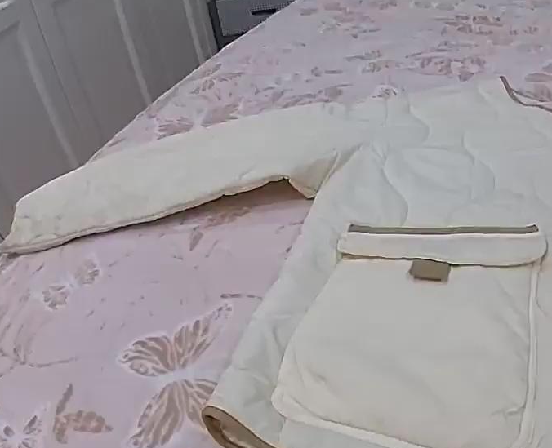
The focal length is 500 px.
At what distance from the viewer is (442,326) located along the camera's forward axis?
1.001ft

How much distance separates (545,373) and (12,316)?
488 mm

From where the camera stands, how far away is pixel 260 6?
6.196 ft

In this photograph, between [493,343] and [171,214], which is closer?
[493,343]

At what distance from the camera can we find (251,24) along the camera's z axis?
194.5 cm

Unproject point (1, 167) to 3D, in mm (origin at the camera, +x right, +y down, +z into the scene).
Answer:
(-718, -184, 1169)

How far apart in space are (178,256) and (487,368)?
0.31 m

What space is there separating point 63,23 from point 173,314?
49.37 inches

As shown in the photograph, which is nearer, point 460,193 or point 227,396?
point 227,396

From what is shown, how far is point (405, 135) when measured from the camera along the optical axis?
0.52 meters

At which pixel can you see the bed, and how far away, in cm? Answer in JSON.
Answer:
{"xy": [69, 386], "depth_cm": 36.8}

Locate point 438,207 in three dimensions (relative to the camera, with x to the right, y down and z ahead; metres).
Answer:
(0.138, -0.017, 0.418)

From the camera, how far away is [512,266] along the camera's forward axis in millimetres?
339

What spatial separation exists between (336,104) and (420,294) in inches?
13.66

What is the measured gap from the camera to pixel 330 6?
1.22 metres

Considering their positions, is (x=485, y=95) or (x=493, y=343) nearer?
(x=493, y=343)

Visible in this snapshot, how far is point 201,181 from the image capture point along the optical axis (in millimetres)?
529

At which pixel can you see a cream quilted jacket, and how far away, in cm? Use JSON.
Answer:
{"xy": [518, 272], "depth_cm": 33.2}

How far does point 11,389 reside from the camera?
384 millimetres
